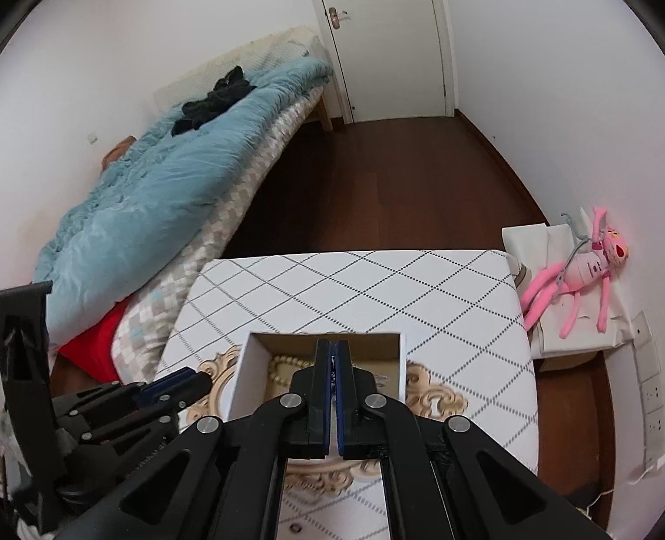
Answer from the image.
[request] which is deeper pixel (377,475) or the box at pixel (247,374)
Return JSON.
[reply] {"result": "box at pixel (247,374)"}
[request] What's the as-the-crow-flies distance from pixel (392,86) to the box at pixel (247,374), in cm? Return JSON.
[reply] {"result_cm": 215.6}
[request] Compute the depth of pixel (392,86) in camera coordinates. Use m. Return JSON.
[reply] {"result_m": 1.676}
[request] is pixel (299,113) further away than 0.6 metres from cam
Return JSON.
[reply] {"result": true}
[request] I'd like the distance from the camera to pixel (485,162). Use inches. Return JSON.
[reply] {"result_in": 50.9}
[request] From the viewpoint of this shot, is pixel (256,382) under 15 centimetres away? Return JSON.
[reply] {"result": false}
